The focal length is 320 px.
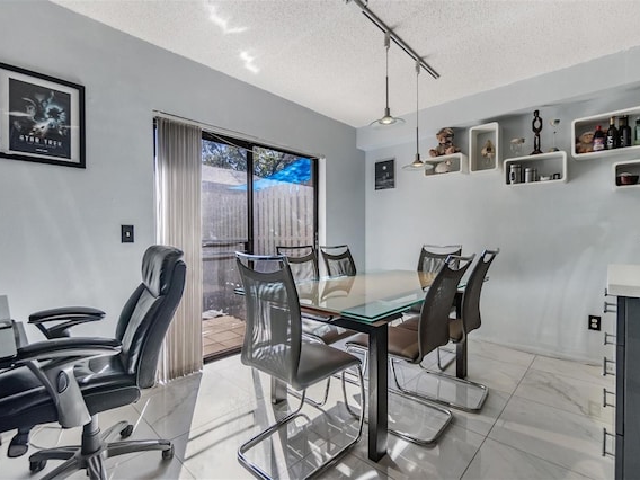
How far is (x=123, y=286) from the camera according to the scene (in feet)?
7.42

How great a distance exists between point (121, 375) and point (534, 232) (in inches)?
135

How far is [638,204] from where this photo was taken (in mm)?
2578

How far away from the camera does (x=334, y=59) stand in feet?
8.49

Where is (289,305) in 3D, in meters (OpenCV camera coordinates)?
(-0.14, 0.30, 1.47)

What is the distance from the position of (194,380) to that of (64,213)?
1501 mm

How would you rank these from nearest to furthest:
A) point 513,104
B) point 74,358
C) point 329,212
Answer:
point 74,358
point 513,104
point 329,212

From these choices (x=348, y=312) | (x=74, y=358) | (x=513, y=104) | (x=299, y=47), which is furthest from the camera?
(x=513, y=104)

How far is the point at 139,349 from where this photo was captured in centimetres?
139

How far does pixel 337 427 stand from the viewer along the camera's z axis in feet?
6.26

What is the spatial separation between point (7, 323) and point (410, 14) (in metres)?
2.69

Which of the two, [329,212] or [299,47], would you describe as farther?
[329,212]

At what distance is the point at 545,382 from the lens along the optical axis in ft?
7.99

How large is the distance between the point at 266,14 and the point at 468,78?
6.35 ft

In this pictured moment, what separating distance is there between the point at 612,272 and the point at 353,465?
1.52 metres

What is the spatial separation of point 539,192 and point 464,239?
81 cm

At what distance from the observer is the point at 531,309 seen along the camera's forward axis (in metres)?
3.11

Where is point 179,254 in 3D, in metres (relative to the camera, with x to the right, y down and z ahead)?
(-0.67, 0.07, 1.53)

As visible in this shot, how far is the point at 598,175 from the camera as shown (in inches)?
108

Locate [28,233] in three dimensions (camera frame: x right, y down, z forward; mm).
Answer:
(-1720, -36, 1878)

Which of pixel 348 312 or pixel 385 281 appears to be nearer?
pixel 348 312

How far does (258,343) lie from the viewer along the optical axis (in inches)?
65.5
